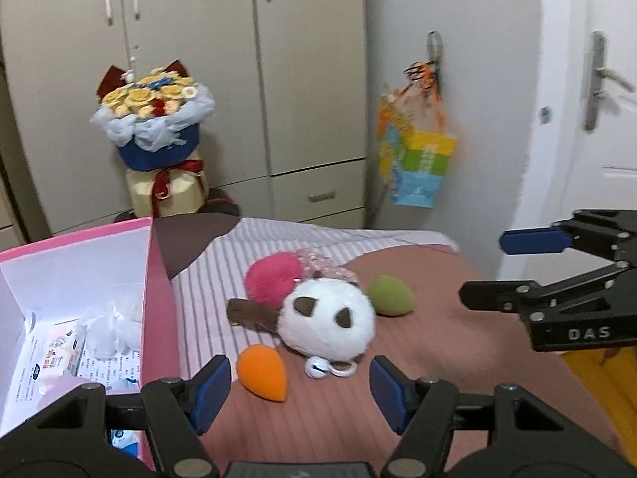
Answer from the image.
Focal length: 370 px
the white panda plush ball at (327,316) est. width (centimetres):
8.3
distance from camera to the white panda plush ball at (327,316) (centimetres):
29.7
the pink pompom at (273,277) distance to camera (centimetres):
34.9
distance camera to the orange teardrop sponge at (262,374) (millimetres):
290
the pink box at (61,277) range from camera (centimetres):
34.5
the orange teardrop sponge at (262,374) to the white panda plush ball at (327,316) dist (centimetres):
7.1
